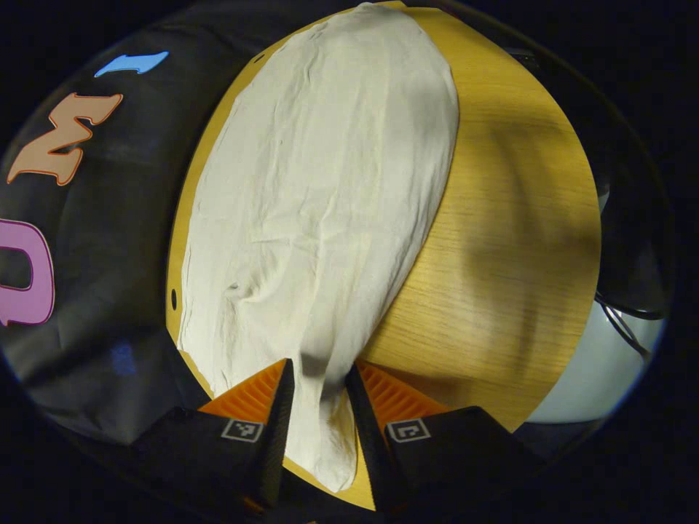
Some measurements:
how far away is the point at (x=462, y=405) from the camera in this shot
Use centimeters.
About 9.5 cm
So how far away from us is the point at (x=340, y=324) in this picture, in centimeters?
About 14.0 cm
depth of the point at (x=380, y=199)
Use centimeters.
About 13.0 cm
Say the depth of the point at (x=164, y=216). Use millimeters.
About 443 mm
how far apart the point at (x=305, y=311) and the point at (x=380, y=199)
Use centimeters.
About 10.0 cm
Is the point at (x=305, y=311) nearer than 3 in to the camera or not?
No
